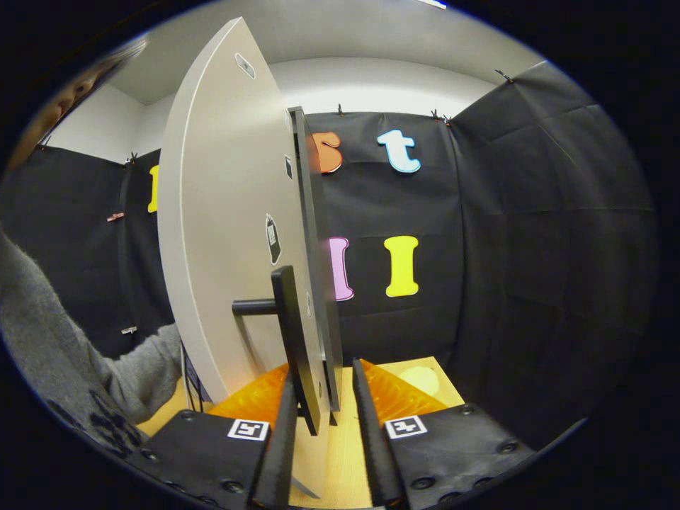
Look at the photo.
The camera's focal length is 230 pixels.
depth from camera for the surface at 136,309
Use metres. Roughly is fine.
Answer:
0.80 m
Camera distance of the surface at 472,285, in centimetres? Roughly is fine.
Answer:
88 cm
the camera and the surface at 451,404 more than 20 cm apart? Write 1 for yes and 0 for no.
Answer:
1
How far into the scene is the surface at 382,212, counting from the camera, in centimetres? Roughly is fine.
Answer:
88 cm
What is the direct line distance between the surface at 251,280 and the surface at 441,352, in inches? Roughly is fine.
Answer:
43 in
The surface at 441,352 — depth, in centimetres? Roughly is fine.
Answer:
93 cm
